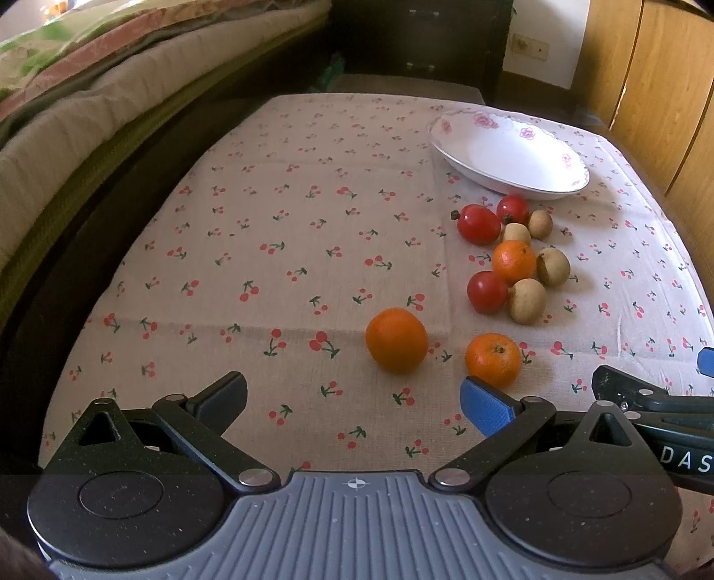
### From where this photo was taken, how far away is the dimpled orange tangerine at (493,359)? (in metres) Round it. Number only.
0.17

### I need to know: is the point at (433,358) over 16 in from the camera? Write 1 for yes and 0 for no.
0

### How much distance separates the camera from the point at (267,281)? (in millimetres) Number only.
227

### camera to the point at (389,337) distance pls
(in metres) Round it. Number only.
0.17

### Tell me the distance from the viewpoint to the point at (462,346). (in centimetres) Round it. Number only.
20

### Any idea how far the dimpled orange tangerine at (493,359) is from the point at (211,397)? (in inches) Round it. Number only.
6

